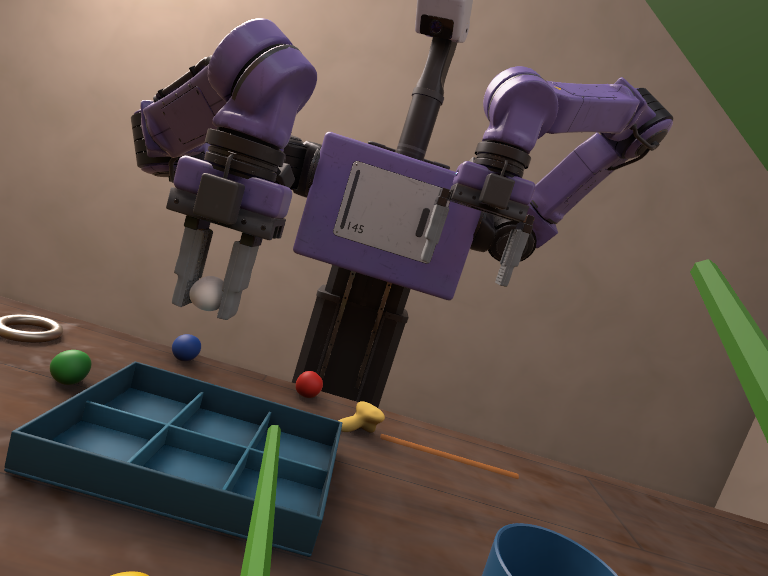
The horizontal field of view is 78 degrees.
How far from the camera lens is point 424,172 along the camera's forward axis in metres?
0.899

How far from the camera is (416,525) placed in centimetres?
40.8

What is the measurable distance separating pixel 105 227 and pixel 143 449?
2.581 m

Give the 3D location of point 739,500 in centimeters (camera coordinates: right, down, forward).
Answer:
(186.5, 111.5, 246.7)

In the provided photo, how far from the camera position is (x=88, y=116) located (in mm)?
2450

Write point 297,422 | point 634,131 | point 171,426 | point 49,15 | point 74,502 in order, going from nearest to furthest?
point 74,502 → point 171,426 → point 297,422 → point 634,131 → point 49,15

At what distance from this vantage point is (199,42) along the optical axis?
239.6 centimetres

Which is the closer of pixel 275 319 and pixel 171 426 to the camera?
pixel 171 426

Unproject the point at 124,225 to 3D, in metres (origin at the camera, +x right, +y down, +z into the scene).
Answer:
(-1.397, -0.336, 2.532)

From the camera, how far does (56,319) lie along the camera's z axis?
59.4 cm

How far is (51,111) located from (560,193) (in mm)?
2698

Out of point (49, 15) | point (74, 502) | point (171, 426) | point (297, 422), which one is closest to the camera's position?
point (74, 502)

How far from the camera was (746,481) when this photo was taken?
8.073ft

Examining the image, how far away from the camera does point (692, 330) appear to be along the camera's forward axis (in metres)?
2.609

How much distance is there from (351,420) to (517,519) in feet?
0.656

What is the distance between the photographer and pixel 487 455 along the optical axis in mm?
592

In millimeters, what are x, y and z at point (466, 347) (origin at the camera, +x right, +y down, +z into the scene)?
(461, 332, 2626)

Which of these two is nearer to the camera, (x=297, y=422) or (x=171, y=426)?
(x=171, y=426)

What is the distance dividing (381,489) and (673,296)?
266.7 centimetres

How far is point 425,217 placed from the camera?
90.7 cm

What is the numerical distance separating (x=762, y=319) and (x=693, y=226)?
2.187 ft

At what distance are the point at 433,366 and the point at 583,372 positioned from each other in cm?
84.5

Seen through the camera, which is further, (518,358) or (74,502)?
(518,358)
